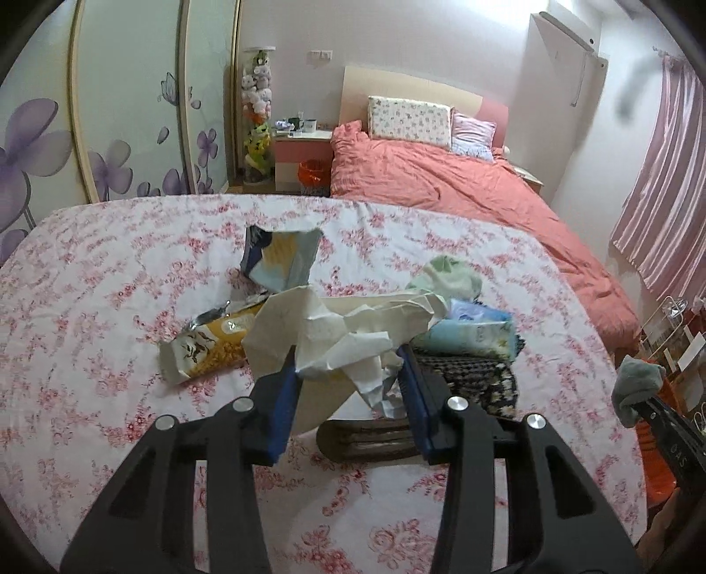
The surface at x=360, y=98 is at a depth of 1.70 m.
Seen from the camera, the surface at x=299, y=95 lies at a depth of 1.71 m.
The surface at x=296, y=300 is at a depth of 0.11 m.
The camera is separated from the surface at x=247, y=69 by 1.39 m.
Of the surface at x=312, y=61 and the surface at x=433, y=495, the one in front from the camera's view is the surface at x=433, y=495.
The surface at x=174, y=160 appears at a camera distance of 1.12 m.
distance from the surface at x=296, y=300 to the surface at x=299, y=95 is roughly 2.24 m
